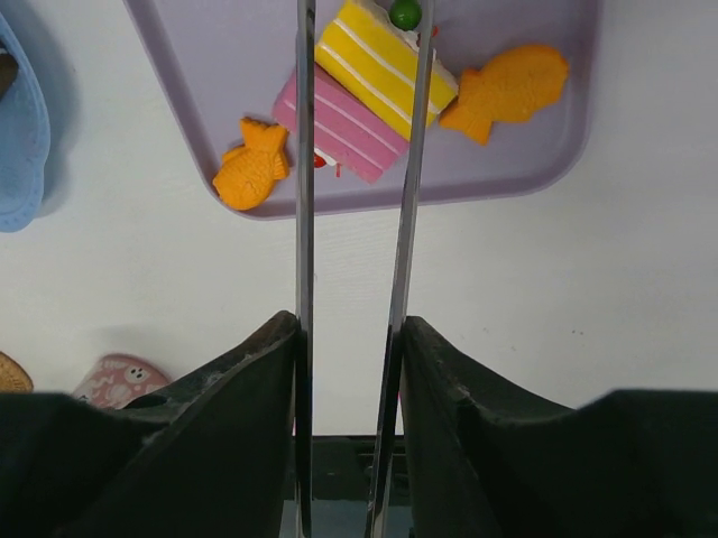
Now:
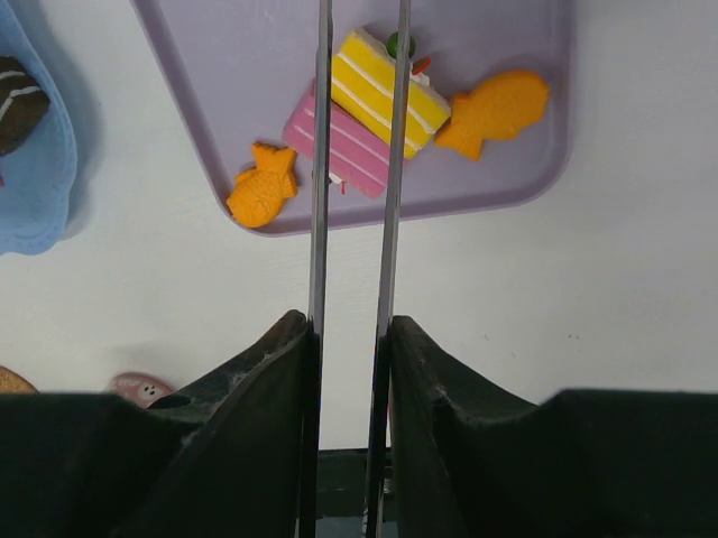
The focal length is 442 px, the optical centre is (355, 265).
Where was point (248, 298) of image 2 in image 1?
[238, 283]
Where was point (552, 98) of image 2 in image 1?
[571, 76]
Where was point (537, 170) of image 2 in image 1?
[550, 157]
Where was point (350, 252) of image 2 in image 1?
[345, 238]
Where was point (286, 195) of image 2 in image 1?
[277, 176]
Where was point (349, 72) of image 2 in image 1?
[346, 41]
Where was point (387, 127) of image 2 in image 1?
[389, 104]
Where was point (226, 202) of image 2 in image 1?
[212, 182]
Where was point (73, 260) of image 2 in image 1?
[53, 238]
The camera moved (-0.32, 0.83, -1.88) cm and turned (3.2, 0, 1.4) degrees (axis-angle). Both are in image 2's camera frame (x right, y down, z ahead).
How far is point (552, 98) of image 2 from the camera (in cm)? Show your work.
In image 1: (571, 76)
Lens distortion: small
Corrected for the turn = (571, 76) rotated by (-3.2, 0, -1.4) degrees = (562, 99)
Shift in x = 562 - 552 = 10 px
Pixels from centre = 562 - 355 = 207 px
Depth = (focal length × move right - pixels from centre × move ahead) / shift = (442 × (-0.32) - 207 × (-1.88)) / 10 = (-141.44 - (-389.16)) / 10 = 247.72 / 10 = 24.8 cm
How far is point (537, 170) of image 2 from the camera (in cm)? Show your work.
In image 1: (550, 157)
Lens distortion: small
Corrected for the turn = (550, 157) rotated by (-3.2, 0, -1.4) degrees = (545, 178)
Shift in x = 545 - 537 = 8 px, too small to triangulate
Depth by eye ≈ 26.2 cm
